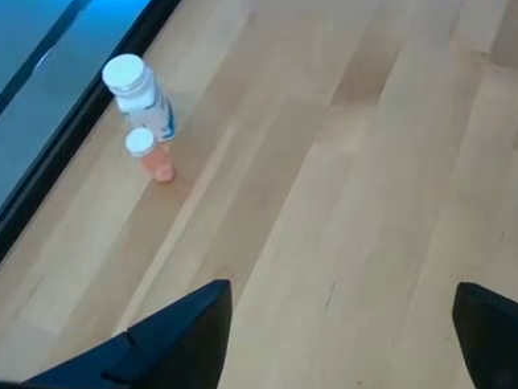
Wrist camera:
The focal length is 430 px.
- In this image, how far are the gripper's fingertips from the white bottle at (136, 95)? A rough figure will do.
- About 0.36 metres.
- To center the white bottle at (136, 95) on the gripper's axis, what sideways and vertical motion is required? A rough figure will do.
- Left: 0.17 metres; up: 0.04 metres.
